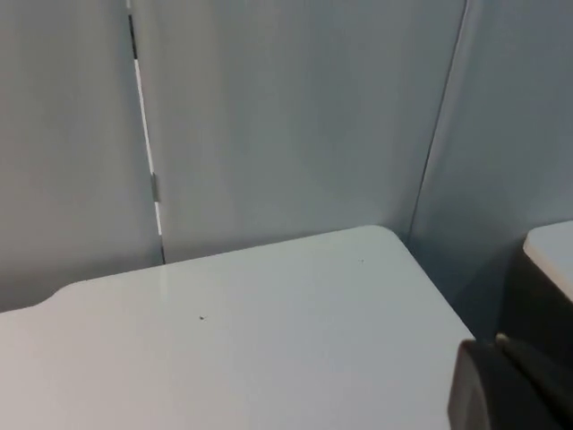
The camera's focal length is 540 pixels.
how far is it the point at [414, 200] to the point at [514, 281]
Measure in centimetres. Somewhere around 34.1 cm.
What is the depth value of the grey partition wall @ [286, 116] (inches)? 27.8 in.
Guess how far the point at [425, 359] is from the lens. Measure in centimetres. I'd estimate 67.1 cm.
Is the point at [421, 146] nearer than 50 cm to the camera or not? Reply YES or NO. NO
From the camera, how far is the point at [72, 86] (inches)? It's roughly 23.9 in from the lens.
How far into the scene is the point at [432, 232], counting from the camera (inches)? The camera is 36.4 in from the point at [432, 232].
